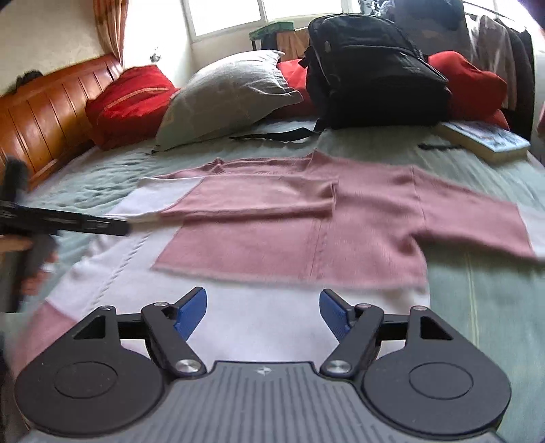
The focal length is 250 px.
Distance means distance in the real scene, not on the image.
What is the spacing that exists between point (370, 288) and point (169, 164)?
52.5 cm

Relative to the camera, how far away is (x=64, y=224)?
19.7 centimetres

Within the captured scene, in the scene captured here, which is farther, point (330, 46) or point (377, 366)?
point (330, 46)

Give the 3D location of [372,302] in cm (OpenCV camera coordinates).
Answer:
(8.6, 5.4, 18.6)

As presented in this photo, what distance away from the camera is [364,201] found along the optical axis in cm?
28.6

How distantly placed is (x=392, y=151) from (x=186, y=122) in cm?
53.8

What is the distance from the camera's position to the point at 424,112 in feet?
1.51

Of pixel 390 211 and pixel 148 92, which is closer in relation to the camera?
pixel 390 211

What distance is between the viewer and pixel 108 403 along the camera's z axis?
0.04m

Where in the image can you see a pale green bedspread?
[483, 292]

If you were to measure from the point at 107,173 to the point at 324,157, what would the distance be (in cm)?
60.8

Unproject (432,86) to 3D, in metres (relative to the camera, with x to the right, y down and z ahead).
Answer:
(0.362, -0.319, 0.386)

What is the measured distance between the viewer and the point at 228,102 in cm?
60.8

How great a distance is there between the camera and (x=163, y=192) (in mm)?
405

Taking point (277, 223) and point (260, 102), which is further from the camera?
point (260, 102)

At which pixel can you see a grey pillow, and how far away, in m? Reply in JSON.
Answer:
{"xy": [228, 91], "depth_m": 0.611}

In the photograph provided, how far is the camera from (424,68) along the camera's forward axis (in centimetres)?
38.8

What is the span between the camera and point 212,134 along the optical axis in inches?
25.32

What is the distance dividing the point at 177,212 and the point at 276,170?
0.587 ft

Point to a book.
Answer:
(483, 137)
